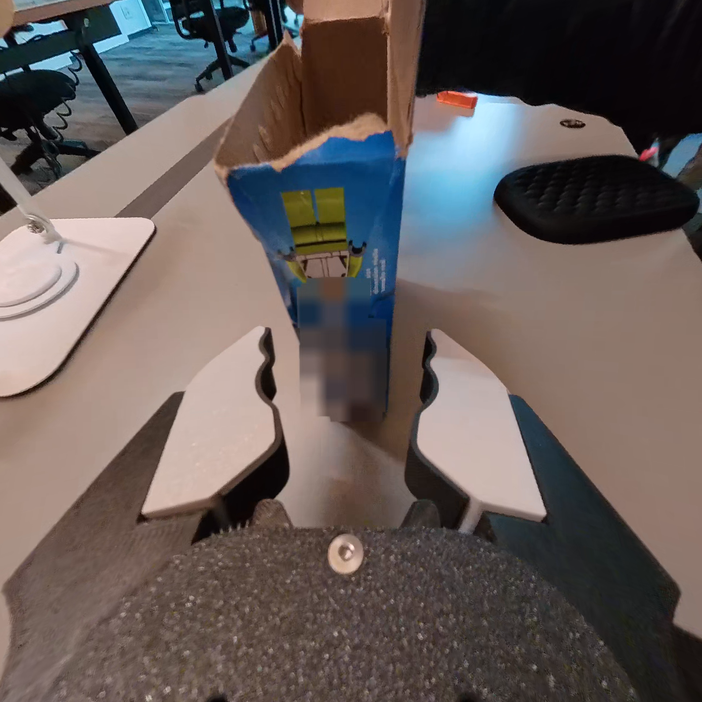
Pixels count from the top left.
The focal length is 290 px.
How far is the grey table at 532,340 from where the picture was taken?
228mm
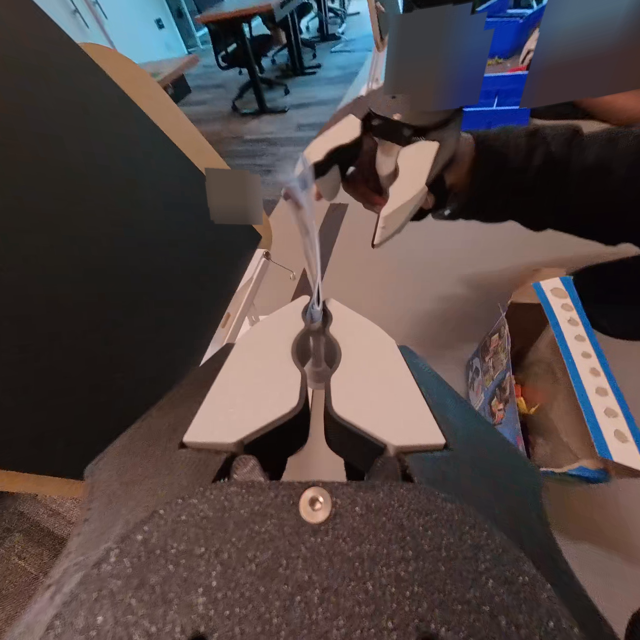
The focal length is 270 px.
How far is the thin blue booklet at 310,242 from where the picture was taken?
133mm
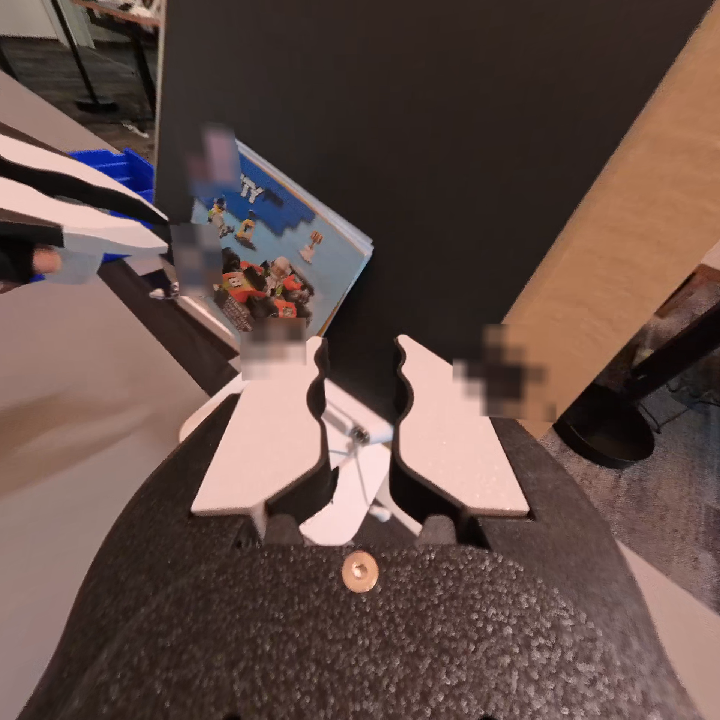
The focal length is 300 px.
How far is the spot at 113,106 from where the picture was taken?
3092mm
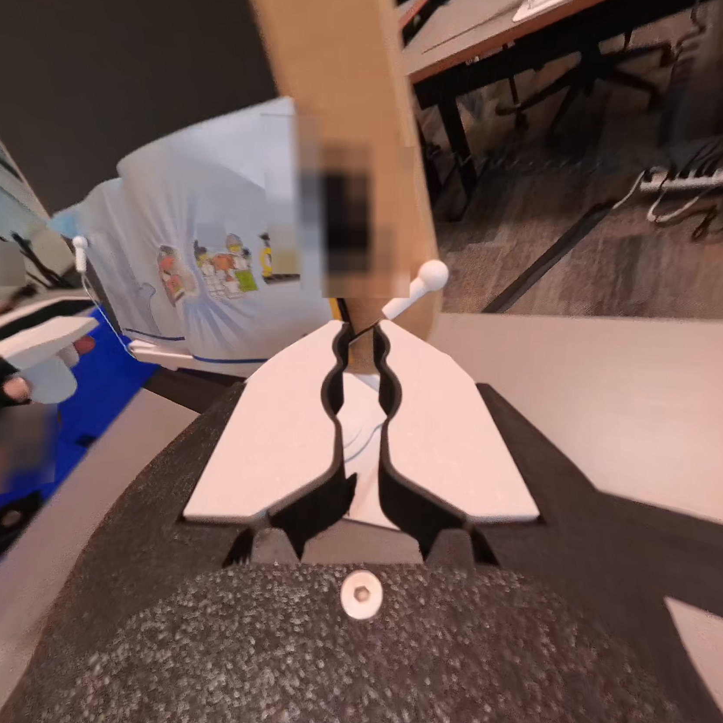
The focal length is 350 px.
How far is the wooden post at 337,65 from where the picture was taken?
106mm
